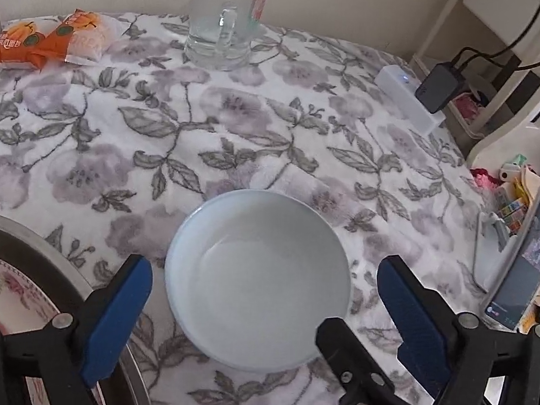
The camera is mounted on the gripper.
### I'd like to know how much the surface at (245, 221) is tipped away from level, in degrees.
48 deg

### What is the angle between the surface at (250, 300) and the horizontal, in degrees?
8 deg

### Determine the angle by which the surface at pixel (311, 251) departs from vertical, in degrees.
45 deg

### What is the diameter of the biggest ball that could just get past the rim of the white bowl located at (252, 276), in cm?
10.4 centimetres

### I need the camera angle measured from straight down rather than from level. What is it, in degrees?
33 deg

